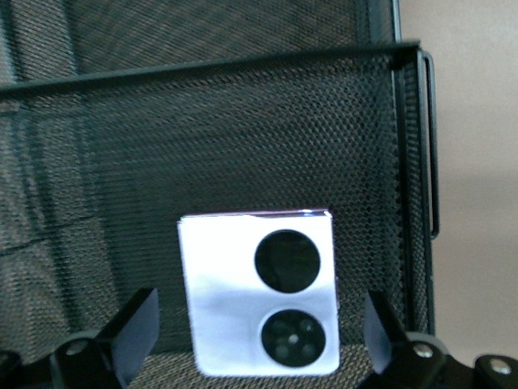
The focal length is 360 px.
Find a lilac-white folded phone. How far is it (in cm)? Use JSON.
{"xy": [259, 301], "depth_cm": 17.3}
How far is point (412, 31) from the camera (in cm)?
28.3
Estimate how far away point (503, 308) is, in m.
0.316
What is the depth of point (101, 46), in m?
0.297
